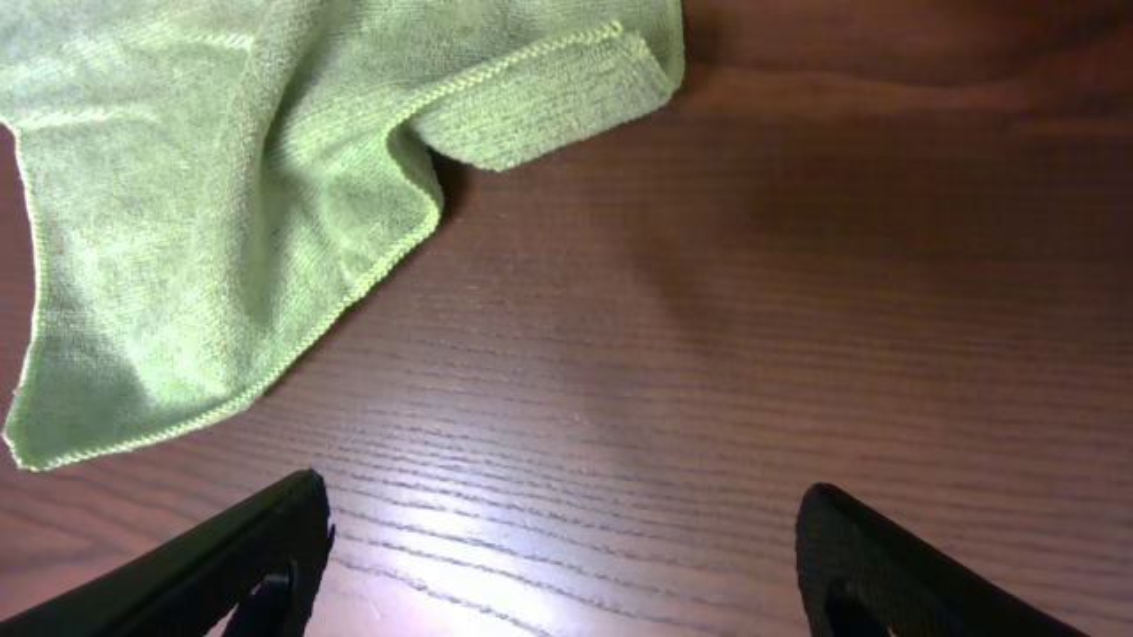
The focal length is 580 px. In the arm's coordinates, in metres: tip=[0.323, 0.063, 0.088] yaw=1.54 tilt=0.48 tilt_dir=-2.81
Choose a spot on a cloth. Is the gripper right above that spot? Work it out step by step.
Cloth: pixel (225, 122)
Spot straight below the gripper: (616, 426)
Error right in the image ≈ -0.119 m
Error up in the image ≈ 0.097 m
Image right, in the arm's axes = (cos(yaw), sin(yaw)) = (cos(1.54), sin(1.54)) = (0.031, 1.000)
Image up, in the arm's axes = (-sin(yaw), cos(yaw)) = (-1.000, 0.031)
Move = error right × image right + error up × image up = -0.119 × (0.031, 1.000) + 0.097 × (-1.000, 0.031) = (-0.101, -0.116) m
Goal = tip + move = (0.323, 0.063) + (-0.101, -0.116) = (0.222, -0.053) m
Distance to move = √((-0.101)² + (-0.116)²) = 0.154 m
Lined up (within 0.02 m)? 0.154 ≥ 0.02, so no
